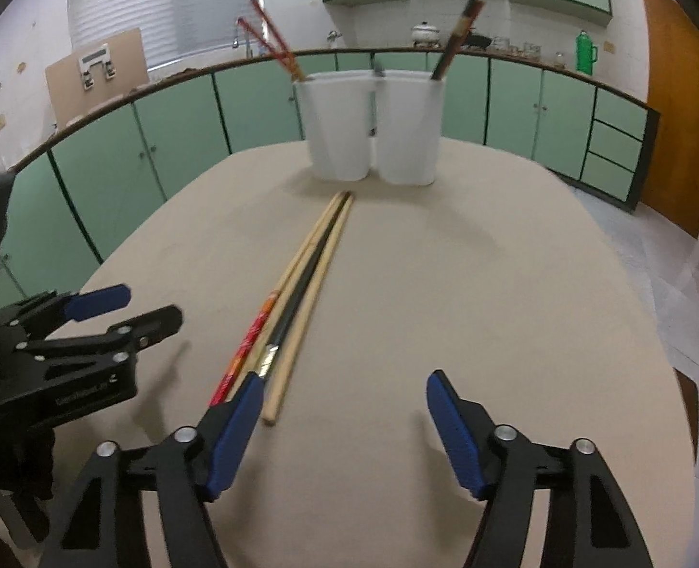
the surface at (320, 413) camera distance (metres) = 0.133
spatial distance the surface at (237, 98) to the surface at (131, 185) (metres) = 0.699
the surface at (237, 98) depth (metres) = 1.255
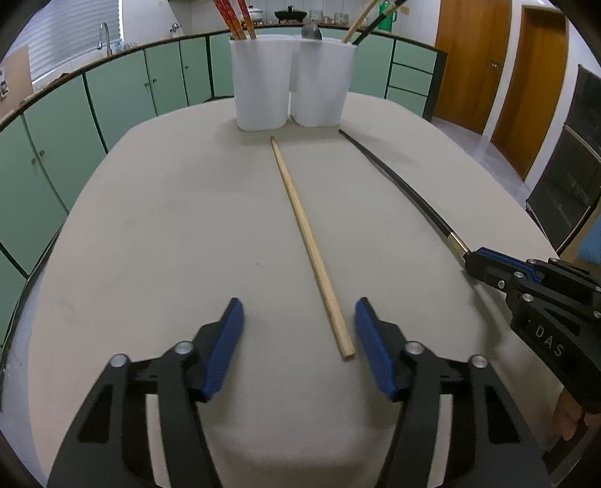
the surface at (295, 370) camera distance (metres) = 0.105
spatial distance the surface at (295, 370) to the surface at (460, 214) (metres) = 0.196
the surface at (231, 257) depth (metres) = 0.147
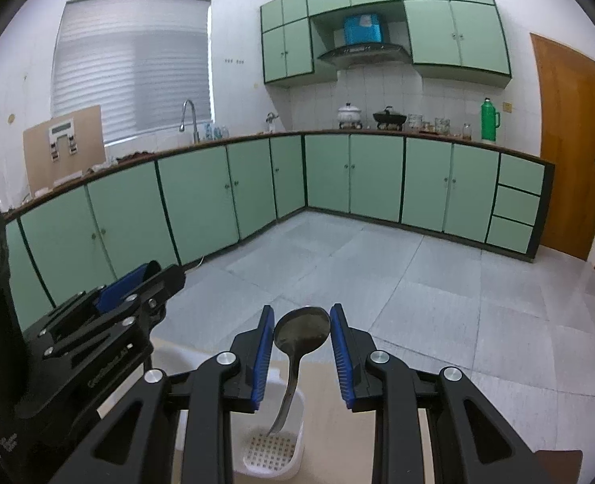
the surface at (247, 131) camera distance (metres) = 2.248
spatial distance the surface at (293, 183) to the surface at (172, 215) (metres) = 1.159
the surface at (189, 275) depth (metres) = 1.463
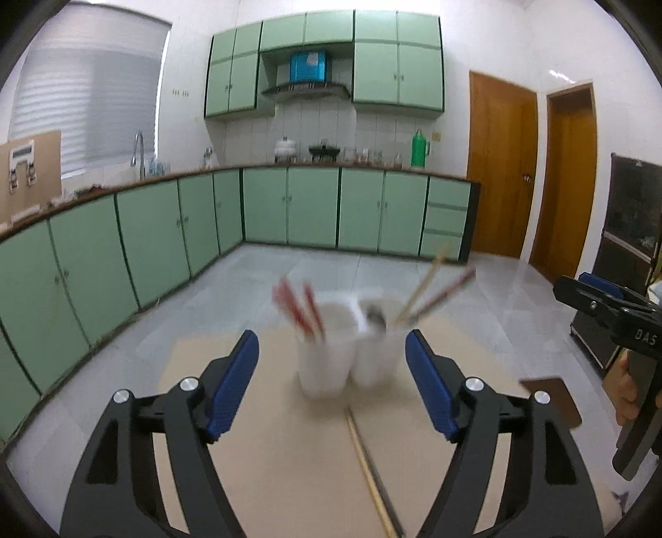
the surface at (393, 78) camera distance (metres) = 1.635
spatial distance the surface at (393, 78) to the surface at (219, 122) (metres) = 1.940
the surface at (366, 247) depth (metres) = 2.219
